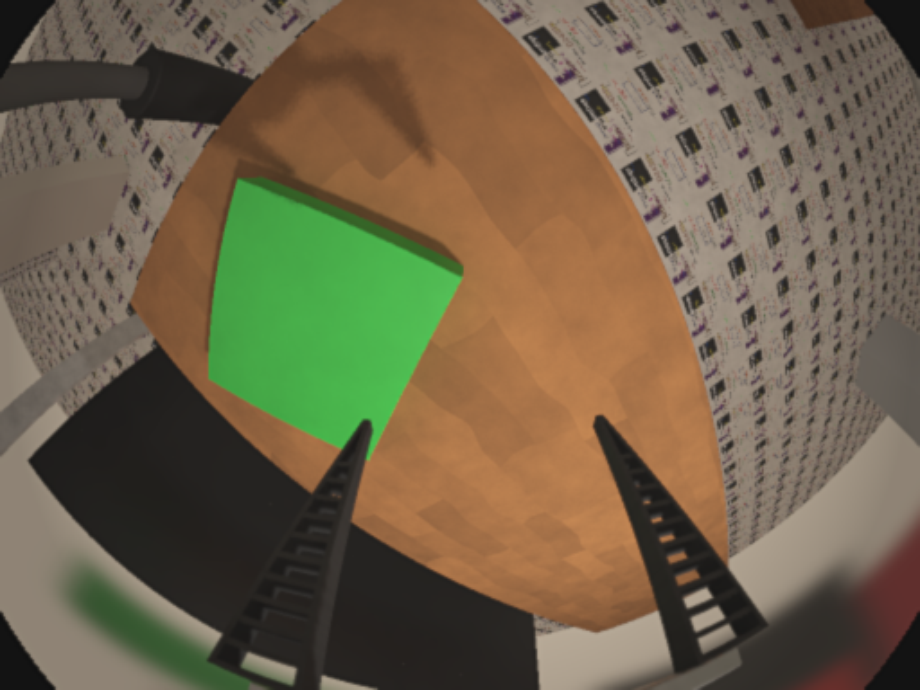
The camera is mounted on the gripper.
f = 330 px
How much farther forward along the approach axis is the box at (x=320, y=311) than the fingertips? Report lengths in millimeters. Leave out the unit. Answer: 146
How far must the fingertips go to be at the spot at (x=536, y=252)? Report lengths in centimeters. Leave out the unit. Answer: 19.2
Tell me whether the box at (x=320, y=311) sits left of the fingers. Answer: yes
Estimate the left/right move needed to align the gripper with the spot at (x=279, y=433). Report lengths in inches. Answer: left: 9.7
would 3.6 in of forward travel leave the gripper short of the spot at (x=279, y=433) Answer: yes
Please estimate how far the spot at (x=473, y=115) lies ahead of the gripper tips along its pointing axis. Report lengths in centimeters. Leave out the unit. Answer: 18.9
